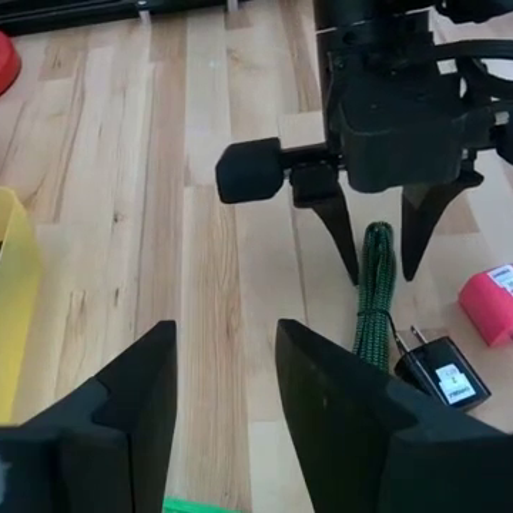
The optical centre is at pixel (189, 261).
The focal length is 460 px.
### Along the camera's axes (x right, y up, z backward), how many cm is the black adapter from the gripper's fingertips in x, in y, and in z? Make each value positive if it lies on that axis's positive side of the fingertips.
(12.8, -4.2, -14.9)

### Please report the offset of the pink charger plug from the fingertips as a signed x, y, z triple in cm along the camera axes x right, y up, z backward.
(17.9, -1.1, -16.0)

